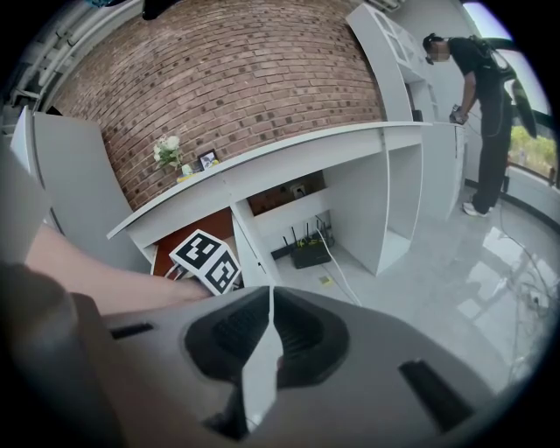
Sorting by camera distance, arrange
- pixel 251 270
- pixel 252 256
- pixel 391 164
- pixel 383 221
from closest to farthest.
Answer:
pixel 251 270 → pixel 252 256 → pixel 383 221 → pixel 391 164

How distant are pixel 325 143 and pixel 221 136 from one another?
0.631m

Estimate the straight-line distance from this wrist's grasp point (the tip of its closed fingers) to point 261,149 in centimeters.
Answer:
21.3

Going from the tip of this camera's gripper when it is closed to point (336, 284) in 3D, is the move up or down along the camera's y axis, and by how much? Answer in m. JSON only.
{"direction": "down", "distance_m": 0.289}

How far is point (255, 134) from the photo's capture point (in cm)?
68.5

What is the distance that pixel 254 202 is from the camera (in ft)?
2.744

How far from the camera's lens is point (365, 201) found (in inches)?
20.80

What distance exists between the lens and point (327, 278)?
72.2 centimetres

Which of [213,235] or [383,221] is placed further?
[383,221]

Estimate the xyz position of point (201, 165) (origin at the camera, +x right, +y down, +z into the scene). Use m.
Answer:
(-0.423, -0.332, 0.661)

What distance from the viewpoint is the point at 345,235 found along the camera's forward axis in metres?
0.802

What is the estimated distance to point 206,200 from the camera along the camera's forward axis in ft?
0.919

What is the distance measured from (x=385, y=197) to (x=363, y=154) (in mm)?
203

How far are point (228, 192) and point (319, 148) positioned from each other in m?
0.248

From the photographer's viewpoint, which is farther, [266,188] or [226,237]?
[226,237]

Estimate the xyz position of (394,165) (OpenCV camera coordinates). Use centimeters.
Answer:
(63.6, -31.6, 54.1)

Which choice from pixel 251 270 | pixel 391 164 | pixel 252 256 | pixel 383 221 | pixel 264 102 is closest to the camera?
pixel 251 270

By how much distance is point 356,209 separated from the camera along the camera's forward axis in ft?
1.999

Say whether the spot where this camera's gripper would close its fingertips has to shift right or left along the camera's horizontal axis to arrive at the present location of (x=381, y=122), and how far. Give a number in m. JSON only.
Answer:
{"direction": "right", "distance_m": 0.270}

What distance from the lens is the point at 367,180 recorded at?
0.465 meters

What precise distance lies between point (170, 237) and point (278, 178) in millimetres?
364

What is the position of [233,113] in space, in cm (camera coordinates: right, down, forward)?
(-24.4, -63.1, 60.4)

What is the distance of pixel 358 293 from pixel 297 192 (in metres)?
0.707

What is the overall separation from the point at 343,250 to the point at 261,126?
3.135 feet

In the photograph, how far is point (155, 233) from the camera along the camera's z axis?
0.886 feet

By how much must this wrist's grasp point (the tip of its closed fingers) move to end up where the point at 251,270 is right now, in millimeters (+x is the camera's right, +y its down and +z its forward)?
(-50, 55, 188)
